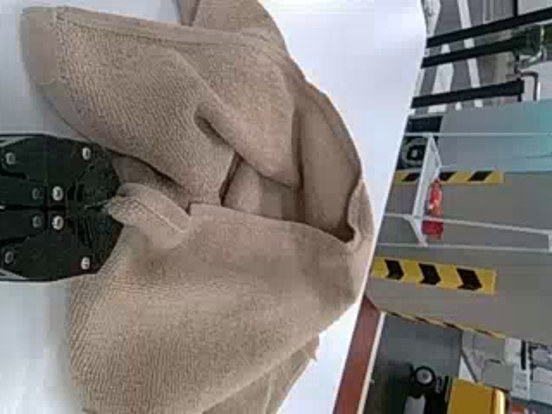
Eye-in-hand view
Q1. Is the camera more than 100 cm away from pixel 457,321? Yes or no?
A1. Yes

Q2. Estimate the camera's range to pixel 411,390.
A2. 372 cm

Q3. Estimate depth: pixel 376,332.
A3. 290 cm

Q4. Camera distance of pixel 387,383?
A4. 313 cm

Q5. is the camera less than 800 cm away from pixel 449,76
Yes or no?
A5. Yes

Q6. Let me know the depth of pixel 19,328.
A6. 18 cm

